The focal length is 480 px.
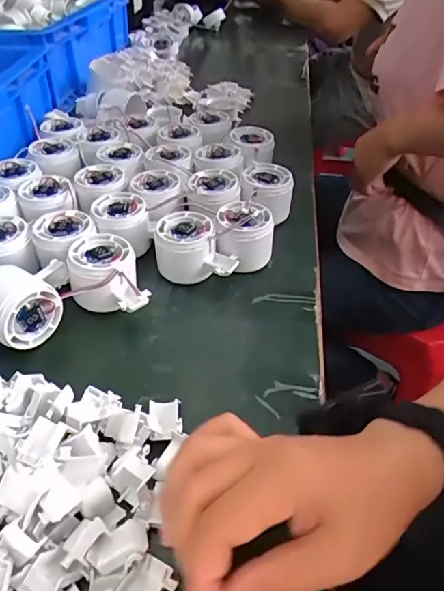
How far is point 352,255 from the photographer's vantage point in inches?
32.17

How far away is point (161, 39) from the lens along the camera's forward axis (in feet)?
3.20

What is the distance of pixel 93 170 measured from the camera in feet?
1.75

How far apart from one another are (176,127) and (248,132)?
0.09 meters

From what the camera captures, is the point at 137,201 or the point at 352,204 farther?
the point at 352,204

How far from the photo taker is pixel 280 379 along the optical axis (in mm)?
381

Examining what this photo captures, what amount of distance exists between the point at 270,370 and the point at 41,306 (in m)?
0.20

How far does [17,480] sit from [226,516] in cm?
13.5

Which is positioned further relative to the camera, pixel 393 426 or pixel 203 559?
pixel 393 426

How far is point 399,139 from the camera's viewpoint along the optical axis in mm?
608

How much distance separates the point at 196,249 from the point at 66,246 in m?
0.12

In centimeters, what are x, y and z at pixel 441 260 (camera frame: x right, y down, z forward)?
(33.6, -5.4, 72.8)

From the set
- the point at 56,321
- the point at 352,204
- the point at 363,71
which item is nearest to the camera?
the point at 56,321

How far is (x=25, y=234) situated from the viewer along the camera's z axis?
445 mm

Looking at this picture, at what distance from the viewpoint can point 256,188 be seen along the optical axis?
0.51 m

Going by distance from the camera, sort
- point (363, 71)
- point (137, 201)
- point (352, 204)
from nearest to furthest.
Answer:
point (137, 201)
point (352, 204)
point (363, 71)

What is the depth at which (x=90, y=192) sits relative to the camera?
0.51 m

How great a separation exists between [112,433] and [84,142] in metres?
0.39

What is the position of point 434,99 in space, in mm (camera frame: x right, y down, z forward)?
(246, -227, 551)

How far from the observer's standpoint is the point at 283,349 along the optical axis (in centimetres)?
40.3

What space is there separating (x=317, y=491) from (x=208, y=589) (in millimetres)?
65

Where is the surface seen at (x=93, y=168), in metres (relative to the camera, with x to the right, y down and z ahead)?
(-0.144, -0.143, 0.536)

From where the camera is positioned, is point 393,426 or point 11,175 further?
point 11,175
